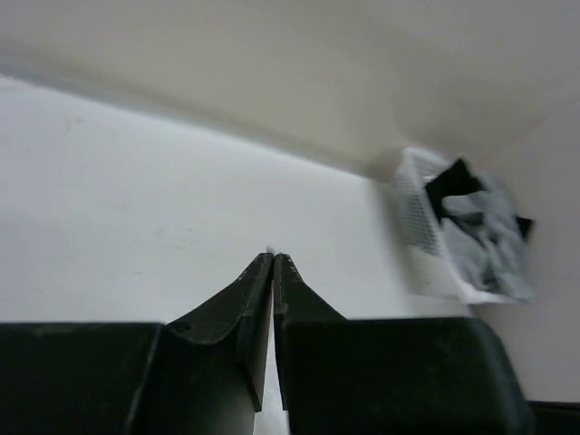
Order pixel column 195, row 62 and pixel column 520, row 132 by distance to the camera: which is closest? pixel column 195, row 62
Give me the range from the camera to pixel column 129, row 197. 19.5 inches
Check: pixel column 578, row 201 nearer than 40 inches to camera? yes
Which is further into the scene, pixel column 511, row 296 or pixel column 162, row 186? pixel column 511, row 296
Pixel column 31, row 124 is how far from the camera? 18.6 inches
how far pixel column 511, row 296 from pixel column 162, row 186 26.0 inches
